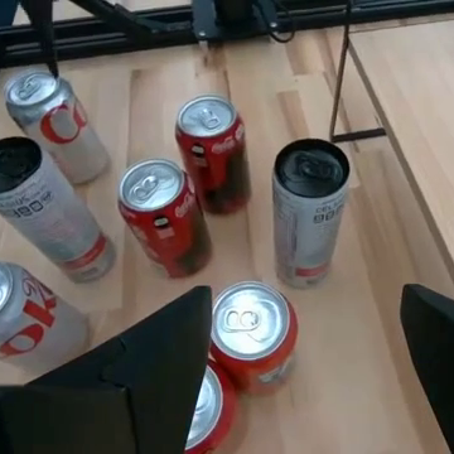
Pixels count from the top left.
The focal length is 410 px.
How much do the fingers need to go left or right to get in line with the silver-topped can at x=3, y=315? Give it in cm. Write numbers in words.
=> left by twenty centimetres
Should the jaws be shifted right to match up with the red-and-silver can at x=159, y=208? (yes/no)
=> no
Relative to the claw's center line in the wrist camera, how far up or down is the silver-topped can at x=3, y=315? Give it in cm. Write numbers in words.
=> down by ten centimetres
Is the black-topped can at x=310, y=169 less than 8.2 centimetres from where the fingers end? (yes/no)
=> no
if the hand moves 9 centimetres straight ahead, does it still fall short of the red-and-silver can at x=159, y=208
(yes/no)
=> yes
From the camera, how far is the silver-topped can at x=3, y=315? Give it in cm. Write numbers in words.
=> twenty-nine centimetres
